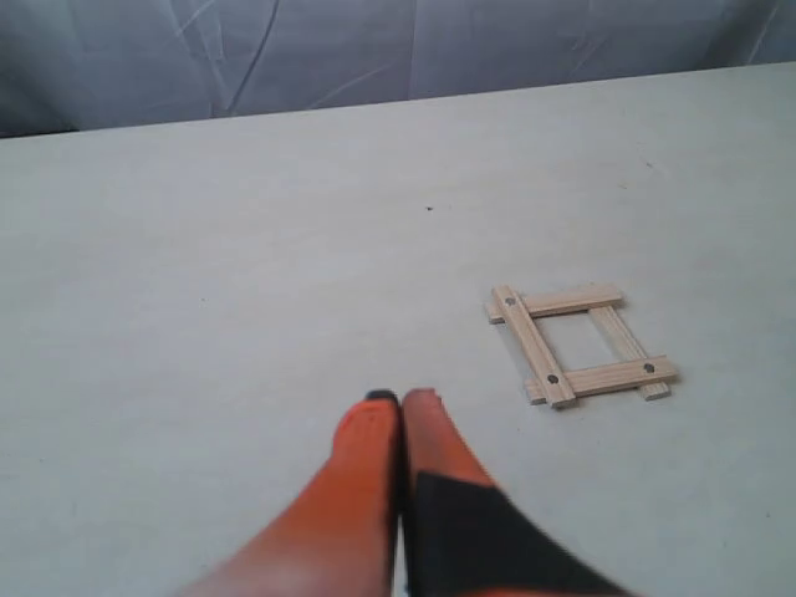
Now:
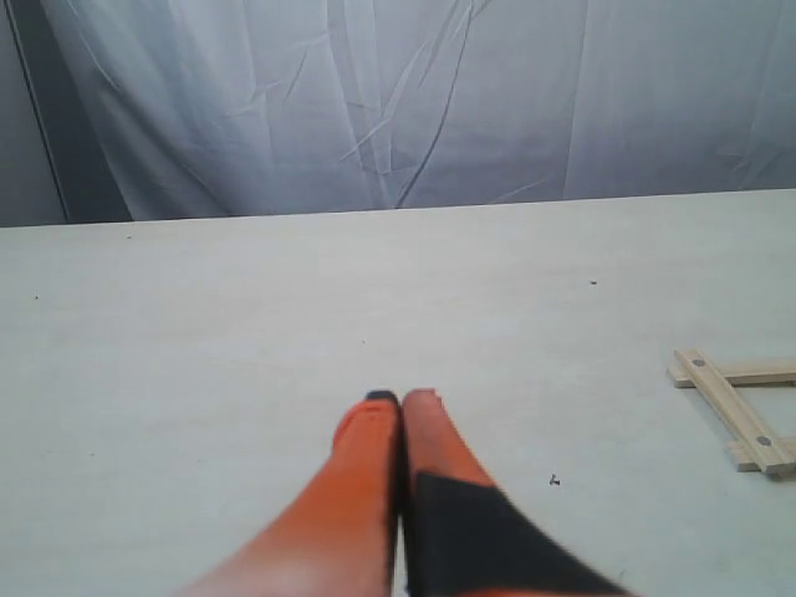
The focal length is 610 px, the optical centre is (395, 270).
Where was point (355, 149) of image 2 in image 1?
[179, 34]
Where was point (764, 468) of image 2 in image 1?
[551, 404]
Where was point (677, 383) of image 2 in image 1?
[491, 320]
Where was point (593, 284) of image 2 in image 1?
[429, 210]
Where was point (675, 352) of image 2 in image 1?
[493, 289]
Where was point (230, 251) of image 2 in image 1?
[41, 184]
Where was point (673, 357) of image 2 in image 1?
[490, 295]
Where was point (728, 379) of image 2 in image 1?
[531, 315]
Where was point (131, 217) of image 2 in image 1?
out of view
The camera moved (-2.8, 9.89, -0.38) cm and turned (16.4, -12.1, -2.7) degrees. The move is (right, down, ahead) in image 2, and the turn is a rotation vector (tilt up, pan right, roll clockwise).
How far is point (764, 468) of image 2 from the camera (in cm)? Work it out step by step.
Match in image 1: (551, 404)
Lens distortion: small
Without the rotation = (551, 404) rotated by (-16.4, 12.1, 2.7) degrees = (716, 641)
Disparity in y = 641 - 468 = 173 px
Pixels from centre = 641 - 270 = 371 px
Depth = (focal length × move down - pixels from centre × move ahead) / disparity = (610 × 9.89 - 371 × (-0.38)) / 173 = (6032.9 - (-140.98)) / 173 = 6173.88 / 173 = 35.7 cm
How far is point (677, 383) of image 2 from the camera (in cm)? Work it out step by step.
Match in image 1: (491, 320)
Lens distortion: small
Without the rotation = (491, 320) rotated by (-16.4, 12.1, 2.7) degrees = (636, 523)
Disparity in y = 523 - 383 = 140 px
Pixels from centre = 523 - 270 = 253 px
Depth = (focal length × move down - pixels from centre × move ahead) / disparity = (610 × 9.89 - 253 × (-0.38)) / 140 = (6032.9 - (-96.14)) / 140 = 6129.04 / 140 = 43.8 cm
